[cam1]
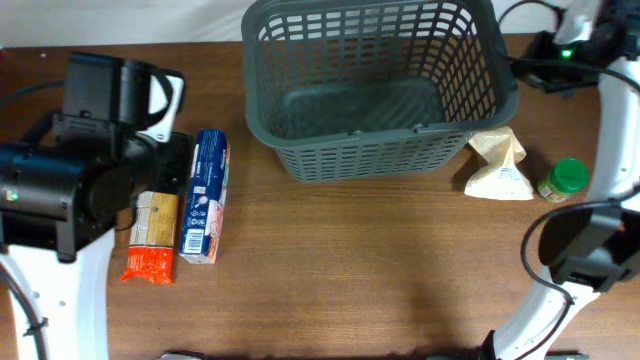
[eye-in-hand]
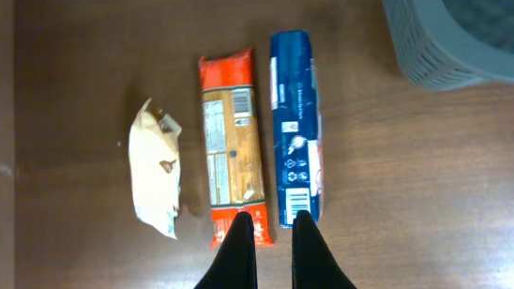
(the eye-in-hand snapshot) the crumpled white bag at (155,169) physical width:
7.4 cm
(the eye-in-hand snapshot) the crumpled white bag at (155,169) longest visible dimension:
20.7 cm
